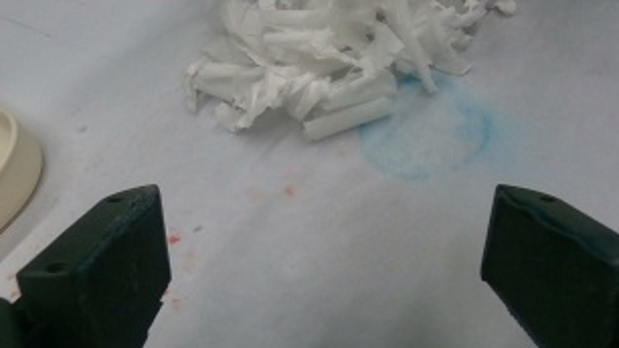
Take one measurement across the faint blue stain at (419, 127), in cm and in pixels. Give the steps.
True size ≈ 4.8 cm
Edges: (360, 131), (499, 123)
Size in pixels = √((499 − 360)² + (131 − 123)²) = 139 px
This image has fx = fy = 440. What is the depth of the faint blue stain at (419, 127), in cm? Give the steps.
Distance = focal length × true size ÷ size in pixels = 440 × 4.8 ÷ 139 = 15.2 cm
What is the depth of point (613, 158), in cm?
13.2
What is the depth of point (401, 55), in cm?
17.1
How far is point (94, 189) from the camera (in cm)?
18.5
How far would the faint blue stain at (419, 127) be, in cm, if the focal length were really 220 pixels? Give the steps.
Distance = focal length × true size ÷ size in pixels = 220 × 4.8 ÷ 139 = 7.6 cm
